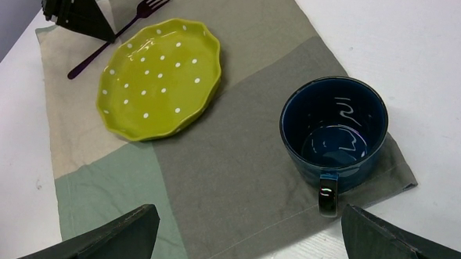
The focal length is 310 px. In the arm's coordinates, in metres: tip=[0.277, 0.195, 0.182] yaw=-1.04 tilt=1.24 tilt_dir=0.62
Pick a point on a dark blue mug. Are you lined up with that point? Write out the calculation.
Dark blue mug: at (334, 117)
Where the gripper would land if lowered straight down: (300, 252)
Offset right in the image ≈ 0.048 m
Offset up in the image ≈ 0.133 m
Image right, in the arm's axes = (cos(yaw), sin(yaw)) = (cos(-1.04), sin(-1.04)) = (0.506, -0.862)
Image up, in the arm's axes = (-sin(yaw), cos(yaw)) = (0.862, 0.506)
Move = offset right * image right + offset up * image up = 0.048 * (0.506, -0.862) + 0.133 * (0.862, 0.506) = (0.139, 0.026) m
Goal = tip + move = (0.277, 0.195) + (0.139, 0.026) = (0.416, 0.221) m
Distance to move = sqrt(0.139^2 + 0.026^2) = 0.141 m
Lined up (within 0.02 m)? 0.141 >= 0.02, so no
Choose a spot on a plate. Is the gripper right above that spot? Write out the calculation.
Plate: at (160, 79)
Where the gripper would land if lowered straight down: (300, 252)
Offset right in the image ≈ -0.181 m
Offset up in the image ≈ 0.244 m
Image right, in the arm's axes = (cos(yaw), sin(yaw)) = (cos(-1.04), sin(-1.04)) = (0.506, -0.862)
Image up, in the arm's axes = (-sin(yaw), cos(yaw)) = (0.862, 0.506)
Move = offset right * image right + offset up * image up = -0.181 * (0.506, -0.862) + 0.244 * (0.862, 0.506) = (0.119, 0.279) m
Goal = tip + move = (0.277, 0.195) + (0.119, 0.279) = (0.396, 0.474) m
Distance to move = sqrt(0.119^2 + 0.279^2) = 0.303 m
Lined up (within 0.02 m)? 0.303 >= 0.02, so no
